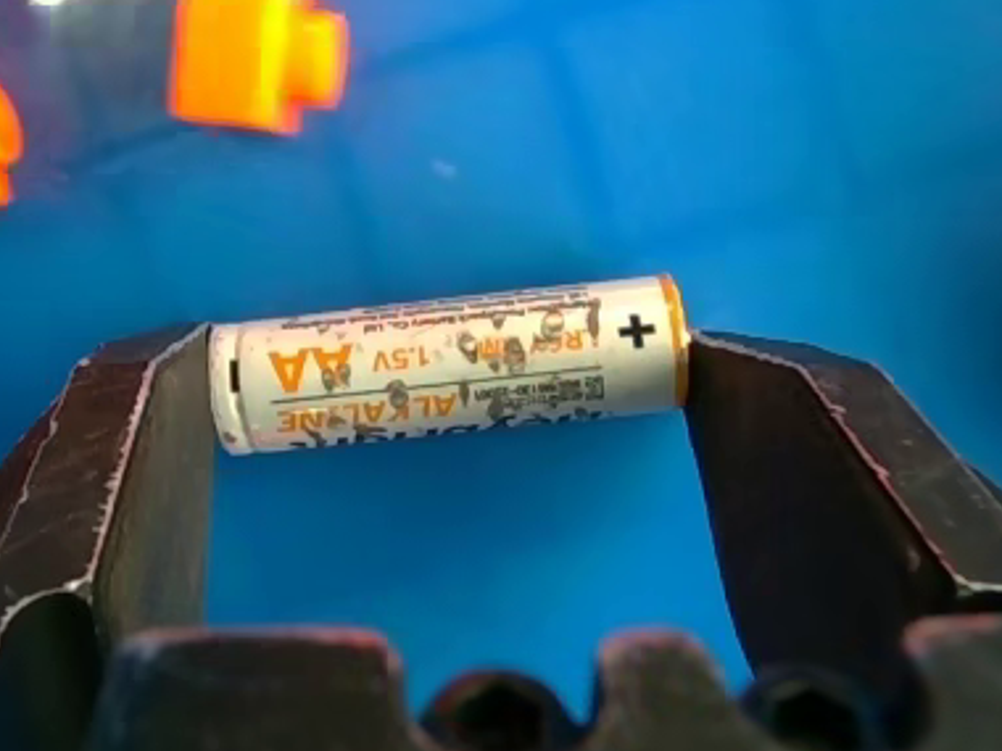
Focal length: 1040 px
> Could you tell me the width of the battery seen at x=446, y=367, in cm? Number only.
1.3
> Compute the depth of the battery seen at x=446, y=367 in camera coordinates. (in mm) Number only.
103
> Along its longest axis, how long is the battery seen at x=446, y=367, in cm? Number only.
4.9
